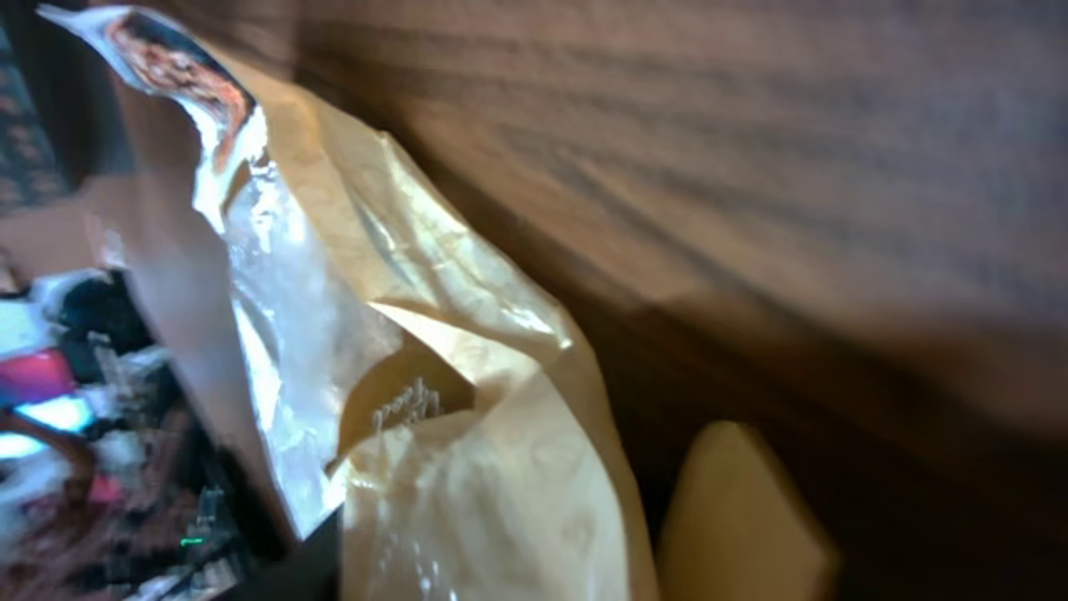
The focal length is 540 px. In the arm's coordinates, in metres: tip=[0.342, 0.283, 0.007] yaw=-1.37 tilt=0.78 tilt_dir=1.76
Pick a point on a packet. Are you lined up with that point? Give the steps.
Packet: pixel (428, 386)
Going straight down, the gripper lands at: (587, 453)
Offset right in the picture ~ -0.018 m
Offset up in the picture ~ 0.019 m
Picture right, in the arm's axes = (cos(yaw), sin(yaw)) = (cos(-1.37), sin(-1.37)) = (0.199, -0.980)
Picture up, in the arm's axes = (-sin(yaw), cos(yaw)) = (0.980, 0.199)
Move = offset right * picture right + offset up * picture up = -0.018 * (0.199, -0.980) + 0.019 * (0.980, 0.199) = (0.015, 0.021) m
New position = tip + move = (0.342, 0.283) + (0.015, 0.021) = (0.357, 0.304) m
Distance to move = sqrt(0.015**2 + 0.021**2) = 0.026 m
Lined up (within 0.02 m)? 0.026 >= 0.02, so no
